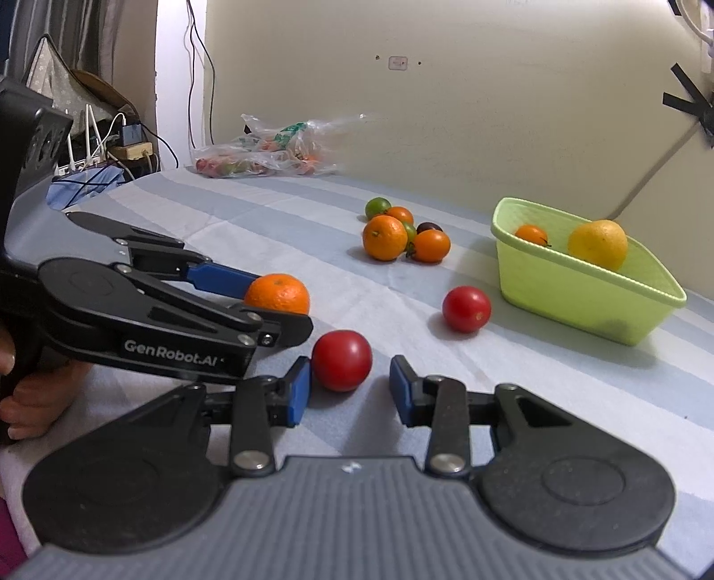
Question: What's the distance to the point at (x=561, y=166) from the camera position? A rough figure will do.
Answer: 37 cm

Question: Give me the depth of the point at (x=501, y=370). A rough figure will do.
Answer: 17 cm

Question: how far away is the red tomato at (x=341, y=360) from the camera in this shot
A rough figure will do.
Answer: 13 cm

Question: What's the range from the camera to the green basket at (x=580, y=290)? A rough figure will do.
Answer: 18 cm

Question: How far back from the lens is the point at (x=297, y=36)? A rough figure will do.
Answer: 51 cm

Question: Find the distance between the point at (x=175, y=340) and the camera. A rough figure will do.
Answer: 10 cm

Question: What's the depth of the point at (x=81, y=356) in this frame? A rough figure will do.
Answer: 8 cm

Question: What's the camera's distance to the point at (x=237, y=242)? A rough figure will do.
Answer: 30 cm

